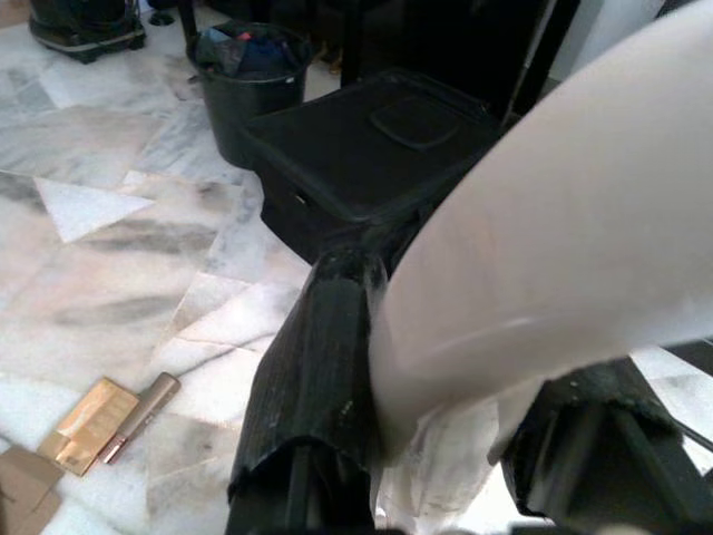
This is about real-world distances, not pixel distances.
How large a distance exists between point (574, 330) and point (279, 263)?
0.944 metres

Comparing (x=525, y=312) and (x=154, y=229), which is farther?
(x=154, y=229)

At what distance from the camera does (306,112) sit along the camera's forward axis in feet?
3.096

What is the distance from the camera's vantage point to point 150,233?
1.011 metres

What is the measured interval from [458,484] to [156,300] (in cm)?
93.0

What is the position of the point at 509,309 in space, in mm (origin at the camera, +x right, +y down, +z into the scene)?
(22, 7, 66)

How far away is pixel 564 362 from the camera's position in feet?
0.224

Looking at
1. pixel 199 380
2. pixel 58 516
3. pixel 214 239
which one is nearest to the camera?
pixel 58 516

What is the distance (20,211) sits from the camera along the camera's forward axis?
102.1 centimetres

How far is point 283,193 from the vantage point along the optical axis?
88.7cm

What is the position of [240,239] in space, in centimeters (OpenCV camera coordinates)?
(-26.7, -4.9, 102.0)

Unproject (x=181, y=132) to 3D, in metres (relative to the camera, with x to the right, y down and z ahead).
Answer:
(-0.489, -0.355, 1.244)

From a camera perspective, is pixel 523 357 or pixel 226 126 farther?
pixel 226 126

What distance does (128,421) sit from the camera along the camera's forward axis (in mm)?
725

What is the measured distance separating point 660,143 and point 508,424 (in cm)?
4.5

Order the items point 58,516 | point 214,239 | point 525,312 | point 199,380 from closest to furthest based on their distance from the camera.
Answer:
point 525,312
point 58,516
point 199,380
point 214,239

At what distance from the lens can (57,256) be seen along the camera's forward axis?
37.45 inches

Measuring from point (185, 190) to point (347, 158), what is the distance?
0.473 meters

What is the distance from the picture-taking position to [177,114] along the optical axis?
4.242ft

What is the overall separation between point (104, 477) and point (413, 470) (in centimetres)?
80.5

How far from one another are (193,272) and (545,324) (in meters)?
0.965

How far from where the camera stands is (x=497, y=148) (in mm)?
73

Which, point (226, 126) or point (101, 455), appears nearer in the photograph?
point (101, 455)
